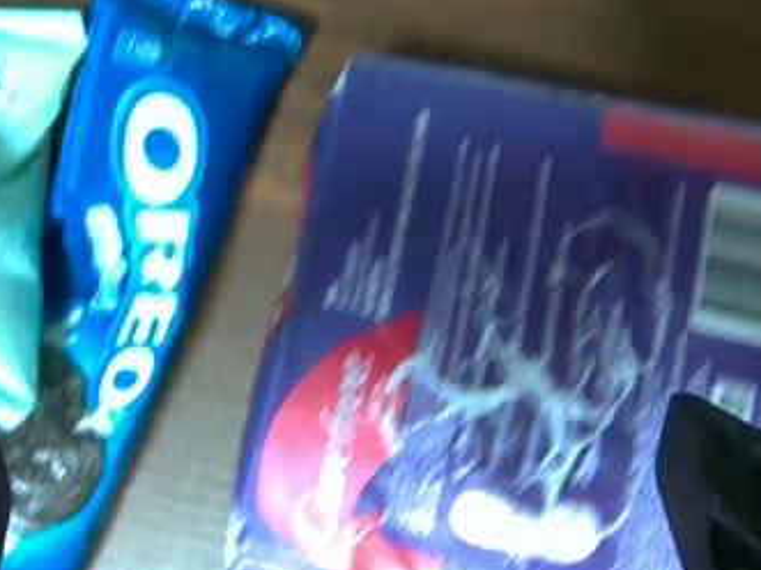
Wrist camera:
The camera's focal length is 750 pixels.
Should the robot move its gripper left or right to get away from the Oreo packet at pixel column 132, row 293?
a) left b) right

b)

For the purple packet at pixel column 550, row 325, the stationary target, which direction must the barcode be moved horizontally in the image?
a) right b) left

b)

